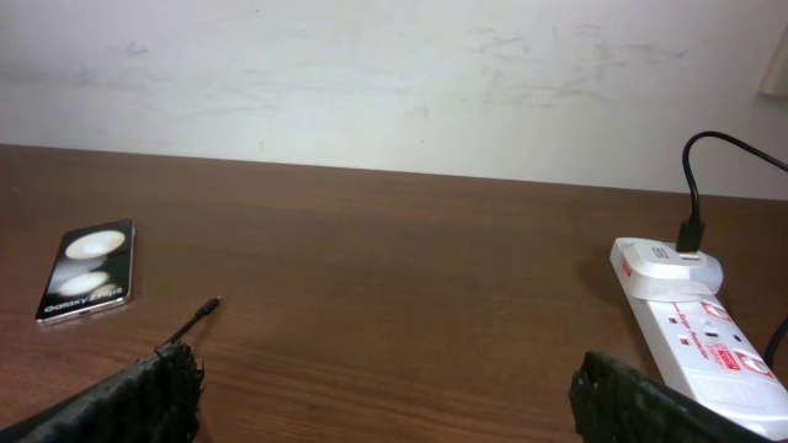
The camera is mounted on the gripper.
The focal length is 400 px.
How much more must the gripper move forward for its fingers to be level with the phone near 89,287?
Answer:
24.6 cm in the pointing direction.
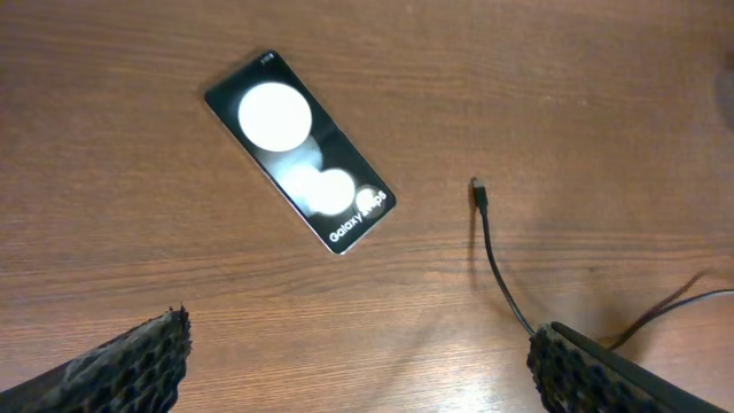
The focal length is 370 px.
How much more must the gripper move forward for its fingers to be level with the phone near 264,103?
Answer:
23.0 cm in the pointing direction.
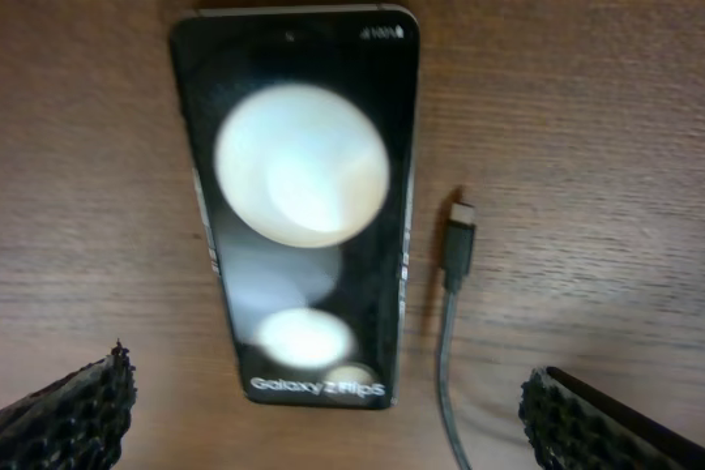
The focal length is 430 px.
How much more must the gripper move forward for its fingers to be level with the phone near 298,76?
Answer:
5.7 cm in the pointing direction.
